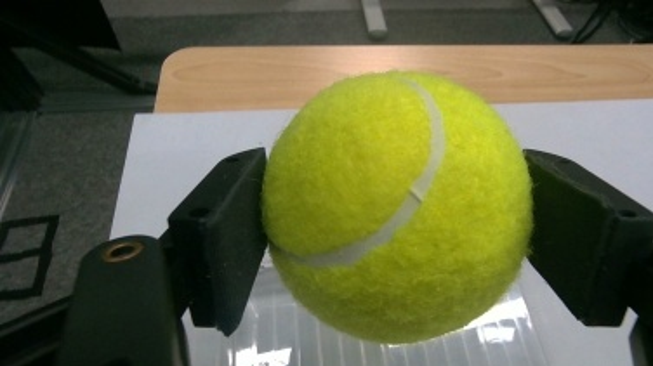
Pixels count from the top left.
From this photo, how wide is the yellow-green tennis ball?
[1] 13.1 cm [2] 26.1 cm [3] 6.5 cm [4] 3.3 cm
3

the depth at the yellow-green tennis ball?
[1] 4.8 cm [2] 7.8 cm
2

